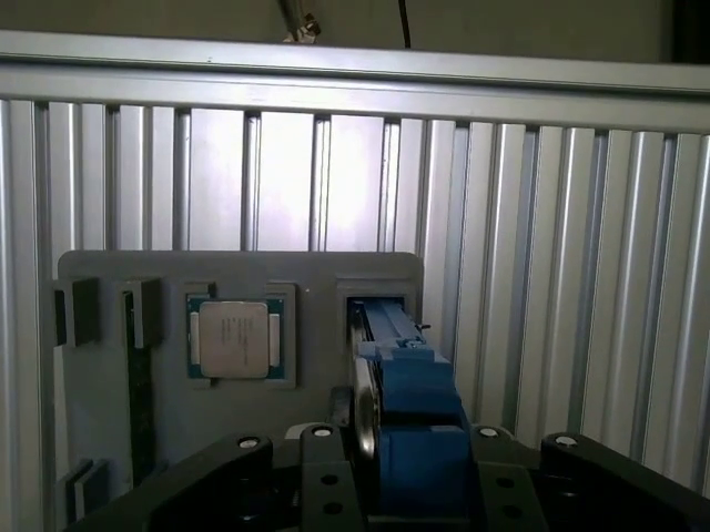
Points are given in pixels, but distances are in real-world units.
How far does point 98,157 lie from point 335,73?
0.460 feet

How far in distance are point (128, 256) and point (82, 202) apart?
0.144 ft

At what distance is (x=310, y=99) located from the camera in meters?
0.239

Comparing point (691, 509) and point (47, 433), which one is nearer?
point (691, 509)

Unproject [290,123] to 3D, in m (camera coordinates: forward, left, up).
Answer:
(0.240, 0.036, 0.081)

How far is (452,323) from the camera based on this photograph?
0.831 feet

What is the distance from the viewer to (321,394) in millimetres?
247

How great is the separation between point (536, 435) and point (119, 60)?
1.041 ft

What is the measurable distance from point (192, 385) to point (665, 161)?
11.72 inches

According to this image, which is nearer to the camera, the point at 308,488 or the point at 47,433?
the point at 308,488

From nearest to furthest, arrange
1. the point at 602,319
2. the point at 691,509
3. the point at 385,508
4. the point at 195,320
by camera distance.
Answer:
1. the point at 691,509
2. the point at 385,508
3. the point at 195,320
4. the point at 602,319

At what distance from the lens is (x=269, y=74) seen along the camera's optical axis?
9.39 inches

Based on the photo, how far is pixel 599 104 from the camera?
0.244 m

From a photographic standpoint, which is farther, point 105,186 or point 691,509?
point 105,186

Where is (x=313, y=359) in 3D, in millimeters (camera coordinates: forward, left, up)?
(244, 24, -49)

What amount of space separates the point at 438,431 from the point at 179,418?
194mm

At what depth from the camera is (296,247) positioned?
24.6 cm

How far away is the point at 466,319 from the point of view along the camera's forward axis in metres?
0.253

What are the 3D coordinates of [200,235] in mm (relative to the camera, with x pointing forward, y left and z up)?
(245, 87, 20)

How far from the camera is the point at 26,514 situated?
263 millimetres

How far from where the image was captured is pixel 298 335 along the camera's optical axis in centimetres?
24.2

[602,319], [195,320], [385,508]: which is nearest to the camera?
[385,508]

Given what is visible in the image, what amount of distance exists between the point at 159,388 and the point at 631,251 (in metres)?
0.281
